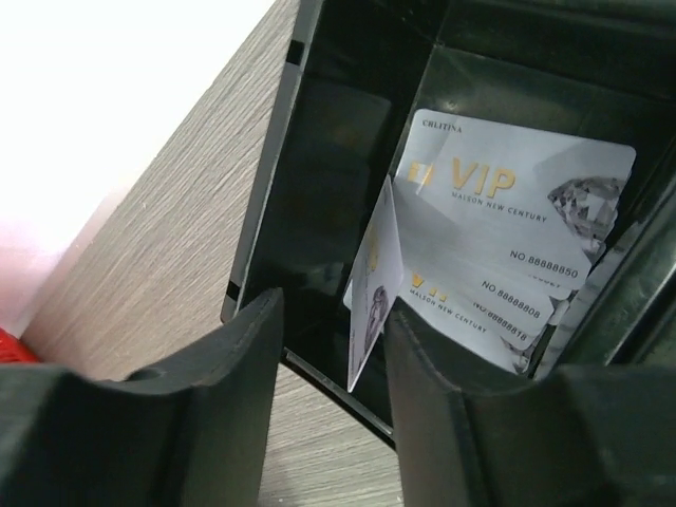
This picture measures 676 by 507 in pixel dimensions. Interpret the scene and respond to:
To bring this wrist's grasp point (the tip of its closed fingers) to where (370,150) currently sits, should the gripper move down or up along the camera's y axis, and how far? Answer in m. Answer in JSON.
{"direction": "up", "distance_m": 0.063}

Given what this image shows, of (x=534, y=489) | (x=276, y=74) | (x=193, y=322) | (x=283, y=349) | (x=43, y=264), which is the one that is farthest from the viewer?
(x=43, y=264)

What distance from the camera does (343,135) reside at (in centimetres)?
16.3

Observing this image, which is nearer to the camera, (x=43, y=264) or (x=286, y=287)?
(x=286, y=287)

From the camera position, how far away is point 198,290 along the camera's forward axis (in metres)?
0.30

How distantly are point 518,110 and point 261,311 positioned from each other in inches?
4.86

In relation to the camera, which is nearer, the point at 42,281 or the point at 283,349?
the point at 283,349

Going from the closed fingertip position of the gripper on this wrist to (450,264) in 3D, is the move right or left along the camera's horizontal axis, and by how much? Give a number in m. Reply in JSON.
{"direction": "right", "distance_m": 0.051}

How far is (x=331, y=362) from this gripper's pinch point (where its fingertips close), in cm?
5.5

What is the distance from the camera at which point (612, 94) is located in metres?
0.14

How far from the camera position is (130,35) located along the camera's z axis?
10.35 inches

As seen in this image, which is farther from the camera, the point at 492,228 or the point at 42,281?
the point at 42,281

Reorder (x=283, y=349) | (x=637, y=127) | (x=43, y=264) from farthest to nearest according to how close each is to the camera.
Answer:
1. (x=43, y=264)
2. (x=283, y=349)
3. (x=637, y=127)

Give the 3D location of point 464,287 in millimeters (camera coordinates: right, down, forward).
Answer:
(53, 15, 176)

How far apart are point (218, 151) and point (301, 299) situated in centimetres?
13.4

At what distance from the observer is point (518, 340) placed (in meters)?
0.16

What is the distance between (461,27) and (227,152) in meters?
0.16

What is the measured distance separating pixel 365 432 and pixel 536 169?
0.17m

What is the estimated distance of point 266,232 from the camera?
155 mm

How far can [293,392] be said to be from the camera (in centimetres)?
26.2

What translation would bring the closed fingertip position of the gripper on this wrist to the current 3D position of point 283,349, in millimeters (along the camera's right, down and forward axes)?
(-24, 27, 46)

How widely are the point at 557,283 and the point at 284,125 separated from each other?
0.376 ft

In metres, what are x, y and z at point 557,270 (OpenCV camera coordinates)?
(0.082, 0.007, 0.154)

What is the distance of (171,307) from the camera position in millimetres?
327

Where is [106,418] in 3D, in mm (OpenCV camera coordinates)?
(-26, 18, 45)

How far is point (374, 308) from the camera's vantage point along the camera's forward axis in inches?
5.78

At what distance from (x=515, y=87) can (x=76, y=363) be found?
1.619 feet
